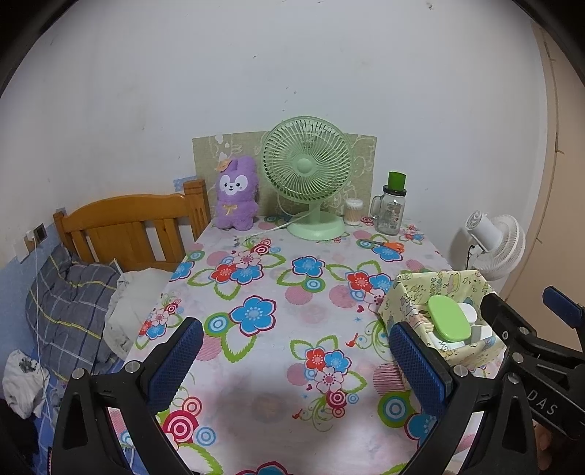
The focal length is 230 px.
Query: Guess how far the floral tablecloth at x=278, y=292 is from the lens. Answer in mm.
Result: 438
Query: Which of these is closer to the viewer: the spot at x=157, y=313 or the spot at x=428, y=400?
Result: spot at x=428, y=400
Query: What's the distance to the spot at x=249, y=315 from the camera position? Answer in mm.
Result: 388
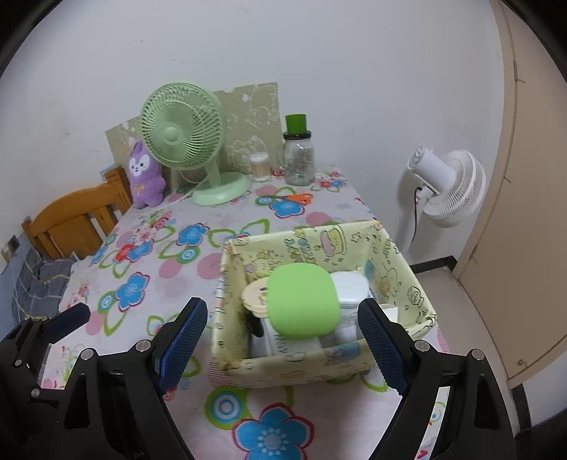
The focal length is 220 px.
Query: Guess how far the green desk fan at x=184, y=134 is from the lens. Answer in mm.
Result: 380
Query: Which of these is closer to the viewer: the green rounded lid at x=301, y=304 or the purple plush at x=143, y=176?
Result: green rounded lid
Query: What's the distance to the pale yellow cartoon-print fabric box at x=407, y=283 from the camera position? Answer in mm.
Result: 193
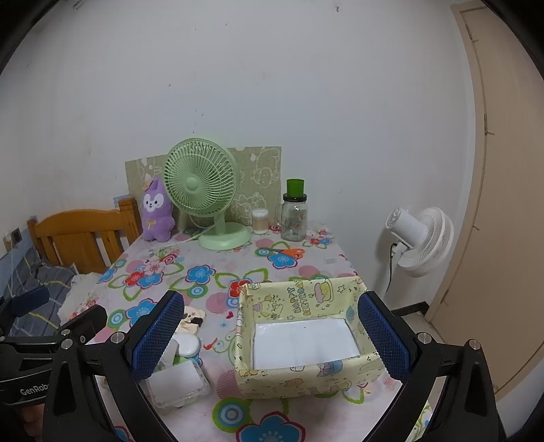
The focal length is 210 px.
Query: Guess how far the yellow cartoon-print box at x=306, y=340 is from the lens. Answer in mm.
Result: 315
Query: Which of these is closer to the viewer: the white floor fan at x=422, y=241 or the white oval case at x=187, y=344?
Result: white oval case
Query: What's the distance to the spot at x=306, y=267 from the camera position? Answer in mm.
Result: 528
